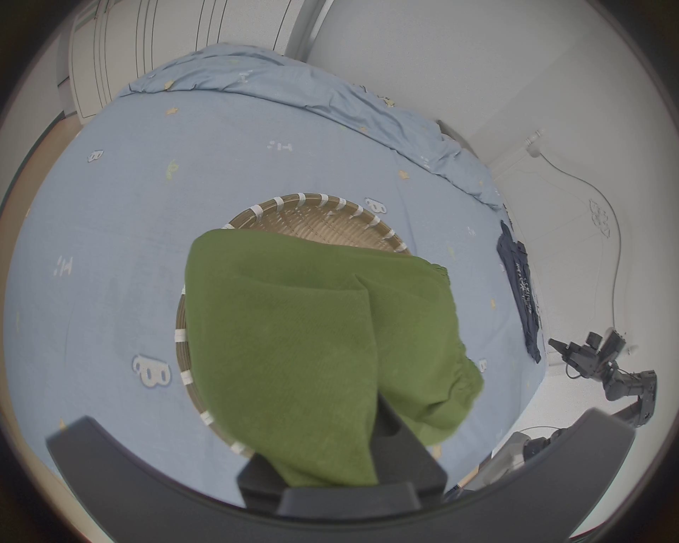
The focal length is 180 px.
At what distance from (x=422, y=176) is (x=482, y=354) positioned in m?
0.534

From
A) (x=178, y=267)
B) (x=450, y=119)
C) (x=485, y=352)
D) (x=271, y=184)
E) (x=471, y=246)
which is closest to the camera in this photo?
(x=178, y=267)

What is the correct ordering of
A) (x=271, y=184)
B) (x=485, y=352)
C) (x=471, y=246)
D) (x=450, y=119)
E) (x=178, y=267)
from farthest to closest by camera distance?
(x=450, y=119)
(x=471, y=246)
(x=485, y=352)
(x=271, y=184)
(x=178, y=267)

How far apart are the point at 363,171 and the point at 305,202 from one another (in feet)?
0.739

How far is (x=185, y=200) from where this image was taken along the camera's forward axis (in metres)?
0.207

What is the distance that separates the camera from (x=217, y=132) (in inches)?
10.50

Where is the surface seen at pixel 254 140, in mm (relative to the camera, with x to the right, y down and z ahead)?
(-167, -258, 294)

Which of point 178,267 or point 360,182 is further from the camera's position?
point 360,182

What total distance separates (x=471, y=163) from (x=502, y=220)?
1.238 feet

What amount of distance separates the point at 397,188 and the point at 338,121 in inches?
10.31

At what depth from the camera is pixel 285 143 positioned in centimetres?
32.2

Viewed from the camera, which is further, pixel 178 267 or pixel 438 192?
pixel 438 192

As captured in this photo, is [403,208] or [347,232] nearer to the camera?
[347,232]

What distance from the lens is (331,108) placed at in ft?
1.343

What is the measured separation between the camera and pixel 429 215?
434 millimetres

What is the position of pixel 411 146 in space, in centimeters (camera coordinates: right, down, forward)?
(23.8, -41.0, 50.4)

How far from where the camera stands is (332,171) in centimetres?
34.1

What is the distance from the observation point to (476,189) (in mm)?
650

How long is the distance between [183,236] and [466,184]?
3.000 feet

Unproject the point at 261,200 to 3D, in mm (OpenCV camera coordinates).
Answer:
(-118, -109, 257)

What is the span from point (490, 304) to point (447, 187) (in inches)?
16.72

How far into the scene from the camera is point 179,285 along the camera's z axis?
6.90 inches

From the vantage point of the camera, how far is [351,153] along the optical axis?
39.3cm
